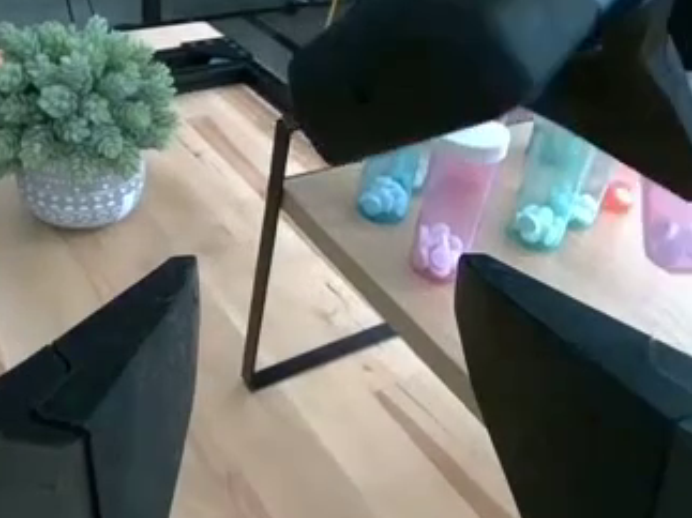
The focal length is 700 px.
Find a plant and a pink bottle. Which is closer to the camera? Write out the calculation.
Plant: at (67, 112), depth: about 44.0 cm
Pink bottle: at (470, 150), depth: about 23.4 cm
Depths: 23.4 < 44.0
Closer: pink bottle
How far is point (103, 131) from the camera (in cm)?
44.8
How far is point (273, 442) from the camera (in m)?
0.371
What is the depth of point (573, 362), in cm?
7.2
